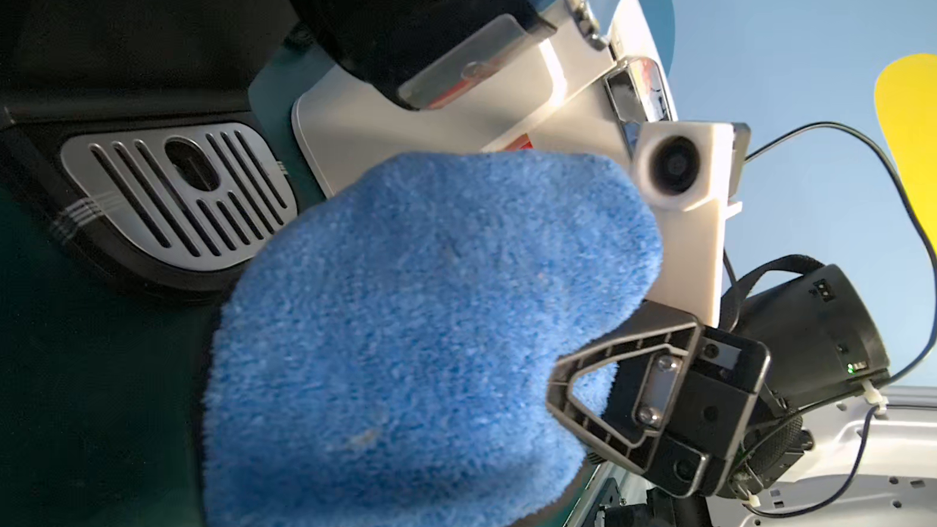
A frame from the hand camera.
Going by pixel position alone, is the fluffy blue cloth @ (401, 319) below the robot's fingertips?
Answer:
No.
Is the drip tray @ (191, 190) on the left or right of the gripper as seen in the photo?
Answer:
For alignment with the drip tray, the direction of travel is left.
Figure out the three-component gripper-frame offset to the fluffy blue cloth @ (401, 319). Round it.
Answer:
Reaching the fluffy blue cloth means the fingers travel 2 cm to the left, 4 cm up and 1 cm forward.
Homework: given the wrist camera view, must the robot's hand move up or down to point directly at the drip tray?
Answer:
In this camera frame, the fingers aim at the drip tray once they move up.
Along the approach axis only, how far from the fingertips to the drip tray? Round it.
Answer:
The gripper's remaining advance to be level with the drip tray is 13 cm.
